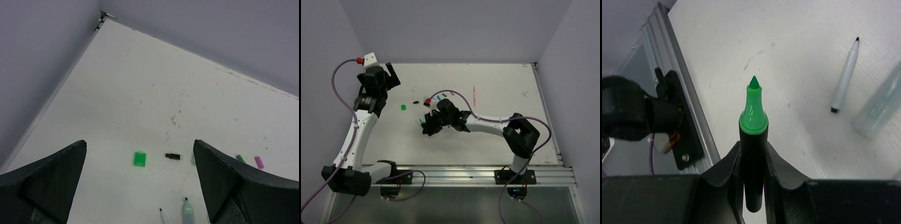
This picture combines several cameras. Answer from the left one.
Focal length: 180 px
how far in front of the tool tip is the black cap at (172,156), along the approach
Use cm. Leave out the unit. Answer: 13.2
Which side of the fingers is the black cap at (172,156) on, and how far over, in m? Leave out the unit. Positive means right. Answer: 0.057
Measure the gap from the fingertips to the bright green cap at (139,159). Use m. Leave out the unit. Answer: 0.290
